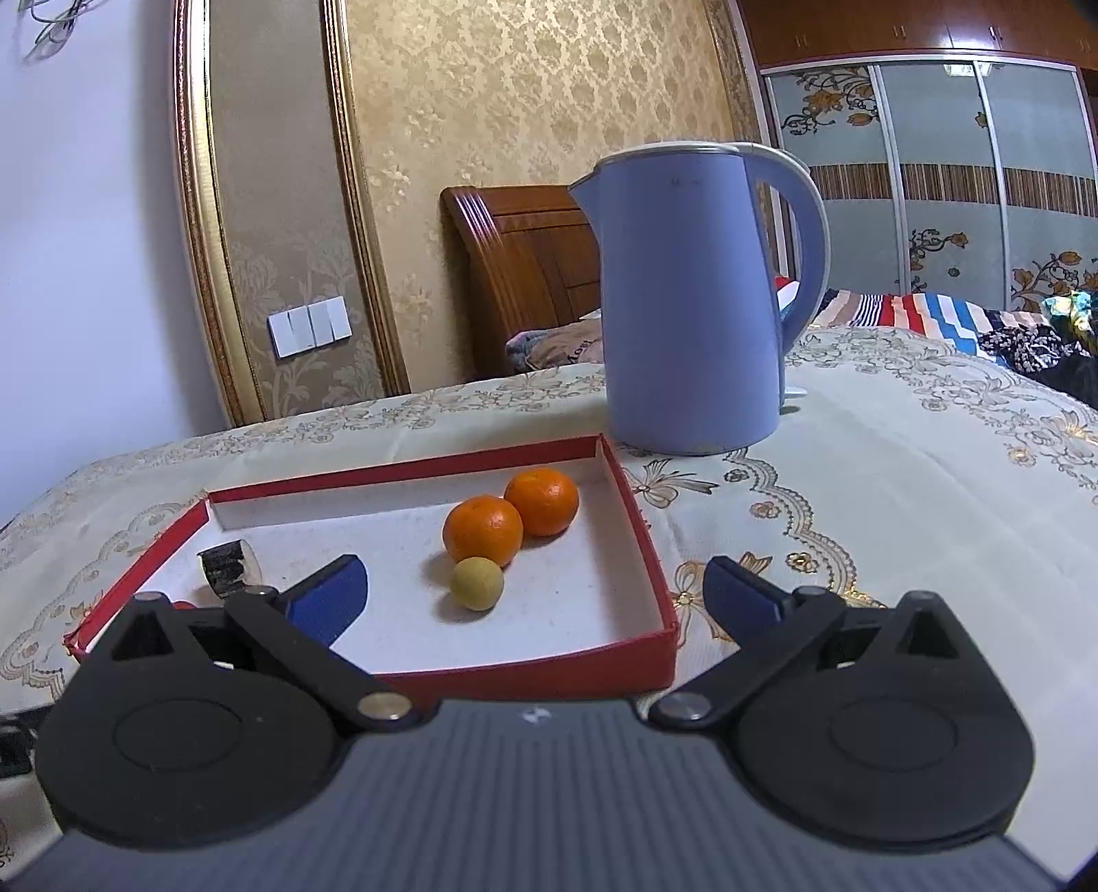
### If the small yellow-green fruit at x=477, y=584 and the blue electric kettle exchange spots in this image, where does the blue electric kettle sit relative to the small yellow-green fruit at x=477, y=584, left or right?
left

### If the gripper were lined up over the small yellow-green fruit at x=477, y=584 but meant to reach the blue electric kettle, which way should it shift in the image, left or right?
right

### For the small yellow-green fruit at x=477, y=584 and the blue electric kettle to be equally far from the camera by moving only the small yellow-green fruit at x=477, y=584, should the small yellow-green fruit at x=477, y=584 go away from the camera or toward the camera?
away from the camera

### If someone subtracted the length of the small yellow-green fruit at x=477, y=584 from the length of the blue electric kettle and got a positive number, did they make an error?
no

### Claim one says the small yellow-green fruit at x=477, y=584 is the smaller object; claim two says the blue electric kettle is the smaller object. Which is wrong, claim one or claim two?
claim two

